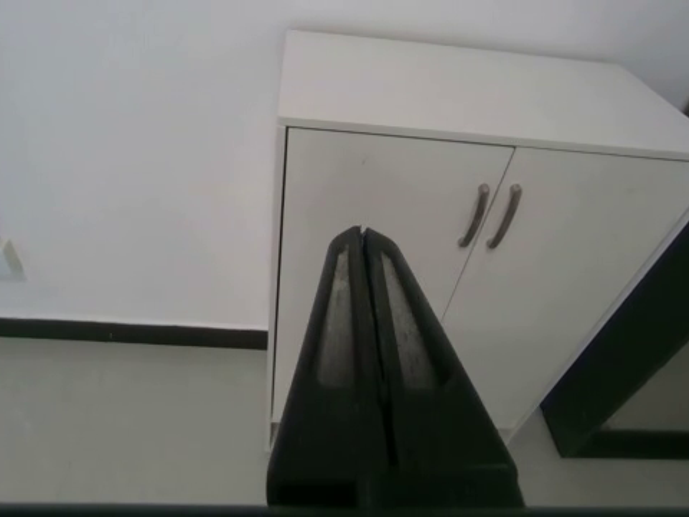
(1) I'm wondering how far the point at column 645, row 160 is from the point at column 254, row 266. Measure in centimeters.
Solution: 68.1
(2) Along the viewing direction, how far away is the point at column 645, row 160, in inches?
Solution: 20.4
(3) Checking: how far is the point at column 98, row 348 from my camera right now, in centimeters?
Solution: 105.3
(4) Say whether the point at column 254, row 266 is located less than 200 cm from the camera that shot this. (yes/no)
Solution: yes
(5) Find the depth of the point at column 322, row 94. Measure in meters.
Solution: 0.497
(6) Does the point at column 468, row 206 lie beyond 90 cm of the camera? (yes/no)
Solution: no
